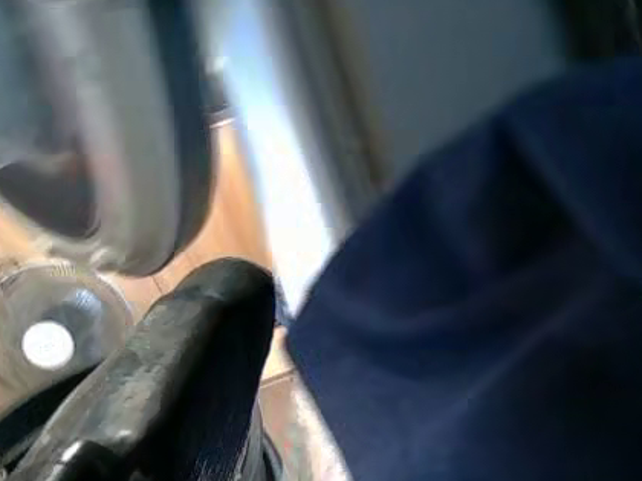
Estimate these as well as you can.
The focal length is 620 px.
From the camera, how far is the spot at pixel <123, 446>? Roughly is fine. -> 0.06 meters
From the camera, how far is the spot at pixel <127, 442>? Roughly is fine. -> 0.06 meters
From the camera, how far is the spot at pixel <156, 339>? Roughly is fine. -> 0.07 meters
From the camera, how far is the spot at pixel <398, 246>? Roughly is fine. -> 0.13 meters
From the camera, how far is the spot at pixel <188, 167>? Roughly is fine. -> 0.25 meters
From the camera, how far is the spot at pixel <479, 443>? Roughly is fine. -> 0.10 meters
